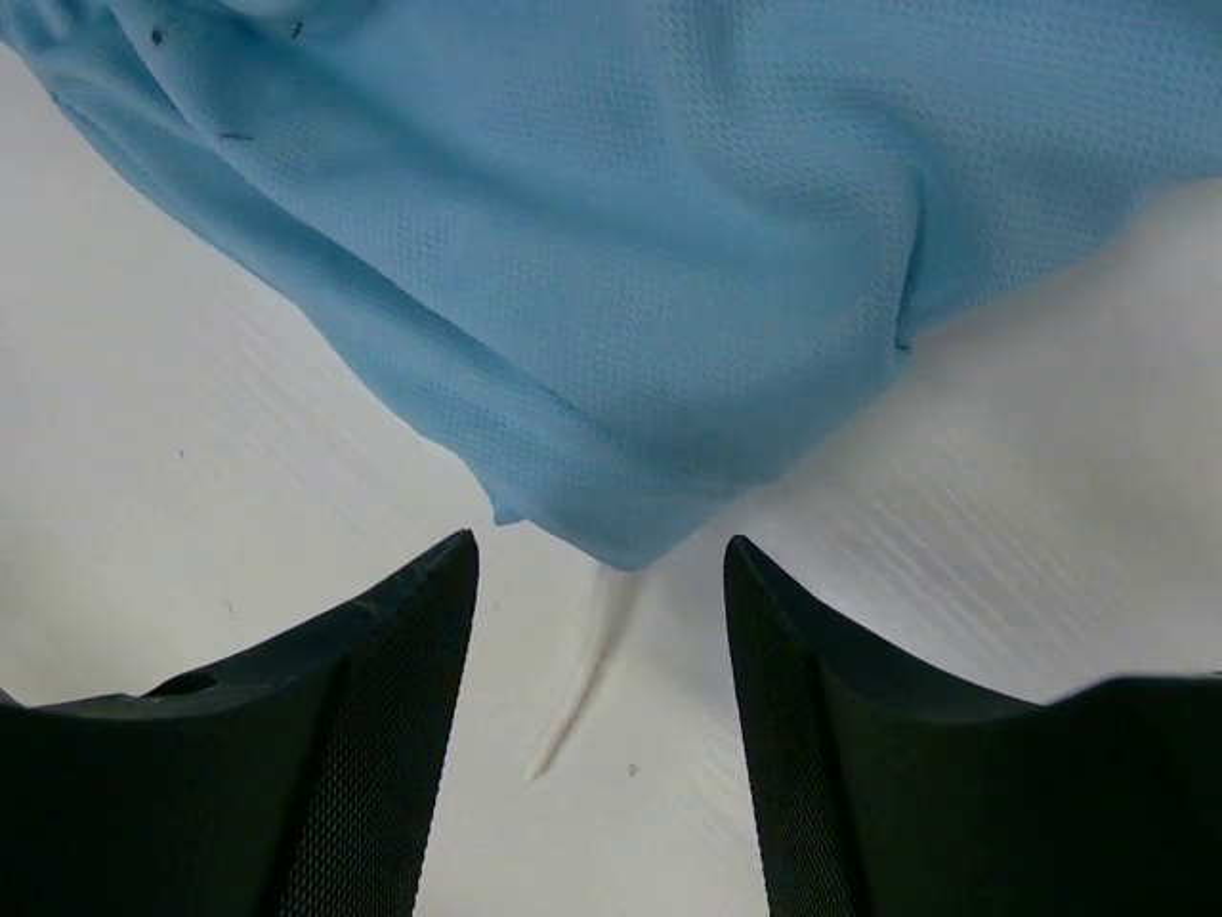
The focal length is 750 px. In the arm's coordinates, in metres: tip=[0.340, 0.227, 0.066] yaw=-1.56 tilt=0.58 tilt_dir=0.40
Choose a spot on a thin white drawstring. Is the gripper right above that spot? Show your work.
Thin white drawstring: at (617, 591)
Where the gripper would land: (622, 513)
Gap right in the picture ≈ -0.011 m
Gap up in the picture ≈ -0.042 m
Picture right, in the arm's axes = (cos(yaw), sin(yaw)) = (cos(-1.56), sin(-1.56)) = (0.011, -1.000)
Picture up, in the arm's axes = (-sin(yaw), cos(yaw)) = (1.000, 0.011)
Move = gap right × picture right + gap up × picture up = -0.011 × (0.011, -1.000) + (-0.042) × (1.000, 0.011) = (-0.042, 0.011) m
Target = tip + move = (0.340, 0.227) + (-0.042, 0.011) = (0.298, 0.238) m
Distance to move = √((-0.042)² + 0.011²) = 0.043 m
Lined up (within 0.02 m)? 0.043 ≥ 0.02, so no
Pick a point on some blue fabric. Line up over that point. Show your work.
Blue fabric: at (625, 243)
Where the gripper would land: (622, 513)
Gap right in the picture ≈ 0.002 m
Gap up in the picture ≈ 0.057 m
Picture right, in the arm's axes = (cos(yaw), sin(yaw)) = (cos(-1.56), sin(-1.56)) = (0.011, -1.000)
Picture up, in the arm's axes = (-sin(yaw), cos(yaw)) = (1.000, 0.011)
Move = gap right × picture right + gap up × picture up = 0.002 × (0.011, -1.000) + 0.057 × (1.000, 0.011) = (0.057, -0.001) m
Target = tip + move = (0.340, 0.227) + (0.057, -0.001) = (0.397, 0.226) m
Distance to move = √(0.057² + (-0.001)²) = 0.057 m
Lined up before the move (within 0.02 m)? 0.057 ≥ 0.02, so no
